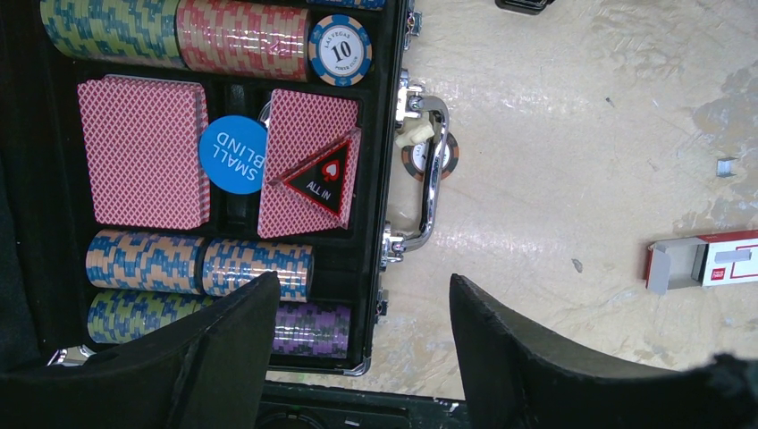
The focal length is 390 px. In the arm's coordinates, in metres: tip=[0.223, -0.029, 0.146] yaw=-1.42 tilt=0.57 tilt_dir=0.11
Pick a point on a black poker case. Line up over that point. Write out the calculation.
Black poker case: at (43, 156)
Spot straight below the gripper: (366, 215)
Gap right in the picture ≈ -0.191 m
Gap up in the picture ≈ 0.036 m
Picture right, in the arm's axes = (cos(yaw), sin(yaw)) = (cos(-1.42), sin(-1.42)) = (0.150, -0.989)
Picture up, in the arm's axes = (-sin(yaw), cos(yaw)) = (0.989, 0.150)
Move = gap right * picture right + gap up * picture up = -0.191 * (0.150, -0.989) + 0.036 * (0.989, 0.150) = (0.007, 0.194) m
Target = tip + move = (0.223, -0.029) + (0.007, 0.194) = (0.230, 0.165) m
Distance to move = sqrt(0.007^2 + 0.194^2) = 0.194 m
Already lined up (within 0.02 m)? 0.194 >= 0.02, so no
